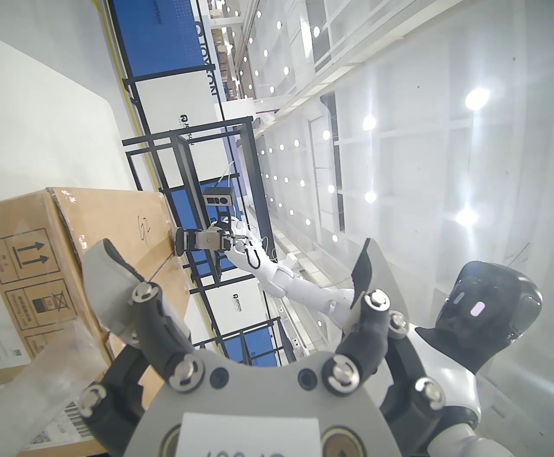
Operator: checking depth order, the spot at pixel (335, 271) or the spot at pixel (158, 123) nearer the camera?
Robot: the spot at pixel (158, 123)
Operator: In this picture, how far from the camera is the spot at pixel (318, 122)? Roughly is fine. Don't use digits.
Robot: five hundred fifteen centimetres
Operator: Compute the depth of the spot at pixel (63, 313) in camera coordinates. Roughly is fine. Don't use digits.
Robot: fifteen centimetres
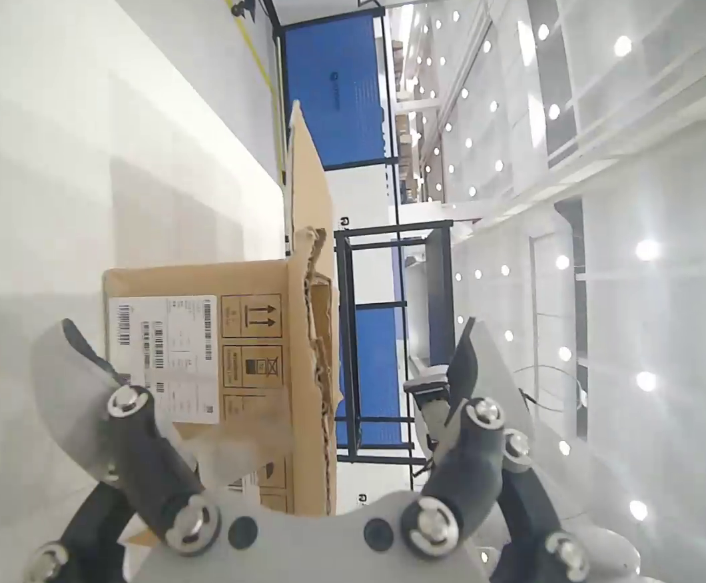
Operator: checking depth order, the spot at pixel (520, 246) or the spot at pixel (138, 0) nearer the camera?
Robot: the spot at pixel (138, 0)
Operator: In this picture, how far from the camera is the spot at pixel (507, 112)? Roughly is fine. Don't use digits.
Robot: five hundred nine centimetres
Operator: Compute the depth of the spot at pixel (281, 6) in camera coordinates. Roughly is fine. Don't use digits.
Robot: three hundred seven centimetres
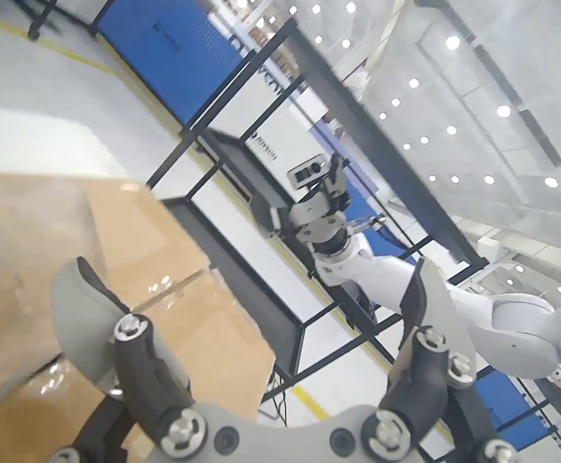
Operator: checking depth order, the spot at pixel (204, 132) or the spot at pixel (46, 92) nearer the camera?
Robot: the spot at pixel (204, 132)
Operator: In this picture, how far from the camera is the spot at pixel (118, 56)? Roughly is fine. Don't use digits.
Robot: three hundred eight centimetres
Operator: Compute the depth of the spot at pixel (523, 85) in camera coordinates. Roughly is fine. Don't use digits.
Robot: three hundred eighty-seven centimetres
